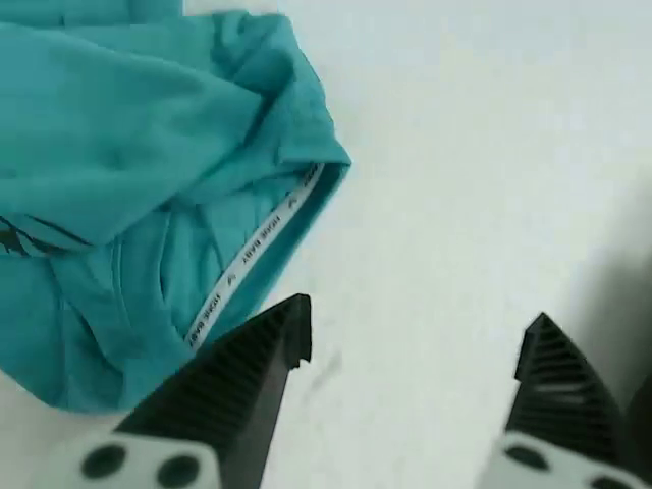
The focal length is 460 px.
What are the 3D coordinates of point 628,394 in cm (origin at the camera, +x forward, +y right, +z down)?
(23.0, 14.6, 7.5)

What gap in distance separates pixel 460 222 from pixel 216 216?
0.405ft

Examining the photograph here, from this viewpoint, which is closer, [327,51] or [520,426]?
[520,426]

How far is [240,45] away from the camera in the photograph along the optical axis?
23.5 centimetres

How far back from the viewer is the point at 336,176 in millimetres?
234

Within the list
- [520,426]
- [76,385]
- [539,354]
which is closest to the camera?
[520,426]

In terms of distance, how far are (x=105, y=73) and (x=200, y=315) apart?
0.410 feet

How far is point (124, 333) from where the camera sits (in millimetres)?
213

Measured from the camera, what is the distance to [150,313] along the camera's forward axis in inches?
8.39

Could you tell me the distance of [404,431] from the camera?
22.7 cm

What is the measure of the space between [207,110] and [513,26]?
16.5cm

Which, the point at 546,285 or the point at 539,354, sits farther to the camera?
the point at 546,285

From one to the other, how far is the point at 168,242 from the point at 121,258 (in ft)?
0.074

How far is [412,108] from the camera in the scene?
239 mm

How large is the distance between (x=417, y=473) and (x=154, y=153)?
200mm

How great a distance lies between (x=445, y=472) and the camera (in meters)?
0.226

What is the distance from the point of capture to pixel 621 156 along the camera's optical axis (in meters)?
0.239

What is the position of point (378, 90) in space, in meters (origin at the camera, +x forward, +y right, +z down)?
(0.239, 0.022, -0.080)

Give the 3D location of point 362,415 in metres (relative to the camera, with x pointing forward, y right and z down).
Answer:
(0.227, 0.013, 0.084)

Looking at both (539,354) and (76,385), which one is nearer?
(539,354)

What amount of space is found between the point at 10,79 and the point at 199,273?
0.131 meters

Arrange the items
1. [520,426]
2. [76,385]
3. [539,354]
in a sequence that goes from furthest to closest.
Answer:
[76,385], [539,354], [520,426]

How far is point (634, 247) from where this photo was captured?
0.775 ft
